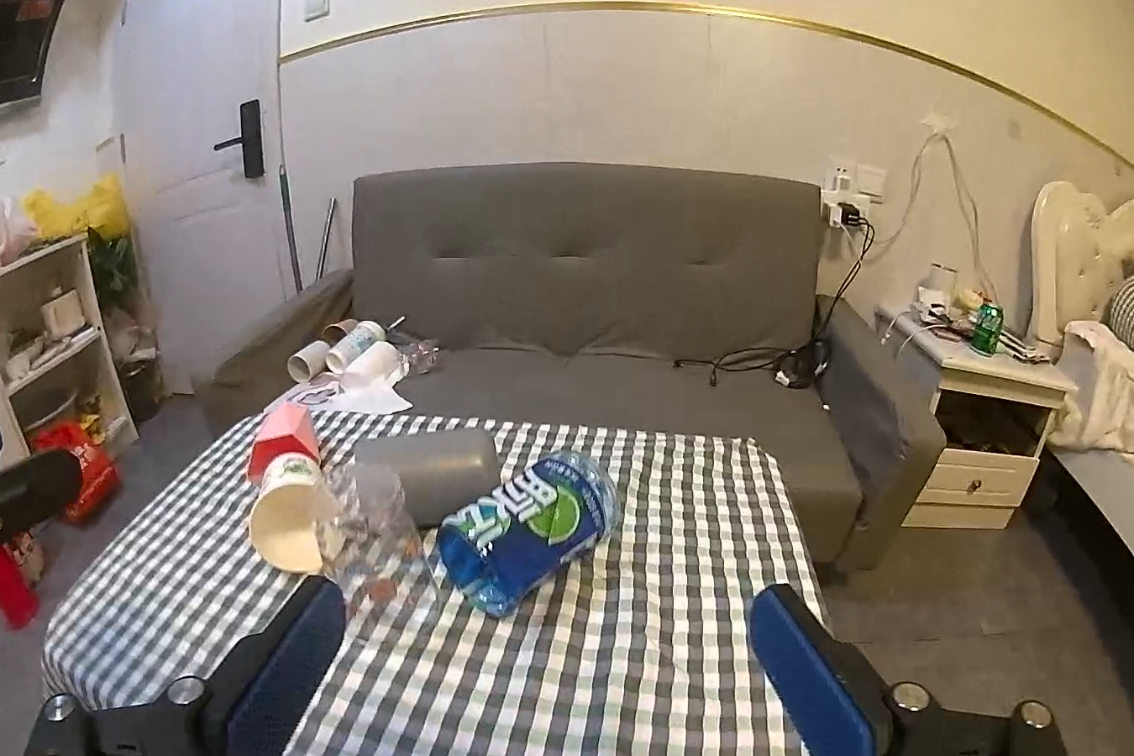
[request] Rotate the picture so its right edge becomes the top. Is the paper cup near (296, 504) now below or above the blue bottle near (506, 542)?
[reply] below
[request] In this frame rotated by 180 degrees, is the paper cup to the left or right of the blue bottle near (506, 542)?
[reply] right
